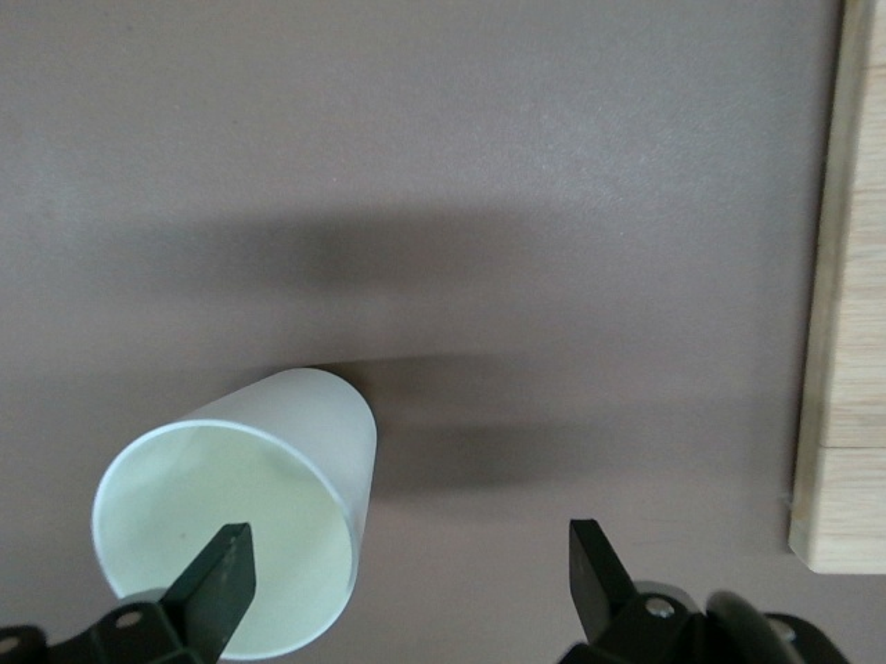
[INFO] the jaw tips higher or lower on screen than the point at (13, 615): higher
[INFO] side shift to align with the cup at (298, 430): 1.2 inches to the left
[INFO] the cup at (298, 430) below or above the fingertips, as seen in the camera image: above
